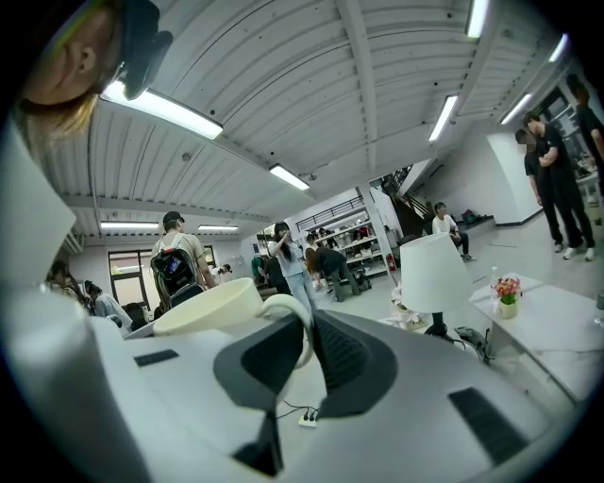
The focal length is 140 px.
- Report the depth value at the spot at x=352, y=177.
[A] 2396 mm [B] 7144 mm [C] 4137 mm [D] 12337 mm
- C
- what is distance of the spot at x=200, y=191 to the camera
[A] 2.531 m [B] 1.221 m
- A
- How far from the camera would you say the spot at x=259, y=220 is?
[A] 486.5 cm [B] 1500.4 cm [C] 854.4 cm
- A
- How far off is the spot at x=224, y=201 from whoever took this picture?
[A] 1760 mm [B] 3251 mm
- B
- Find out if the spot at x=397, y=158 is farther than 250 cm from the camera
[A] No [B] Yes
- B
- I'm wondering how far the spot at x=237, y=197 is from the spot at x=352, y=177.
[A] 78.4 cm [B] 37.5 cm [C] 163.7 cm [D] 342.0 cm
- D
